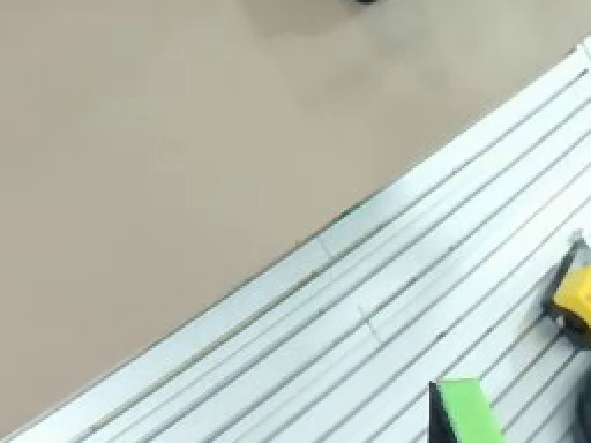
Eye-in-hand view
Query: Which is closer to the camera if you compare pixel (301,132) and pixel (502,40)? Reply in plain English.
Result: Between pixel (301,132) and pixel (502,40), the one closer to the camera is pixel (301,132).
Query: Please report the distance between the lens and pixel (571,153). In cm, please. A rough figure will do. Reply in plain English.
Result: Pixel (571,153) has a depth from the camera of 95 centimeters.
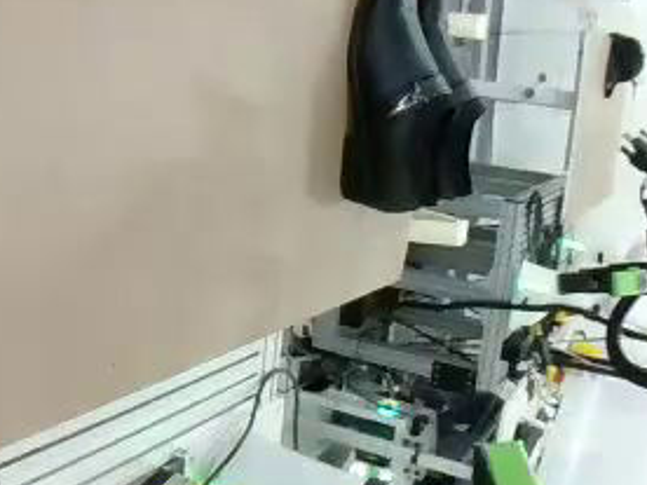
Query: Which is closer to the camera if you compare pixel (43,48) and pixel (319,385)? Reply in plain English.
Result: Between pixel (43,48) and pixel (319,385), the one closer to the camera is pixel (43,48).
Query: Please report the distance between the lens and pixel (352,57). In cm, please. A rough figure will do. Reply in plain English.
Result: Pixel (352,57) has a depth from the camera of 85 centimeters.
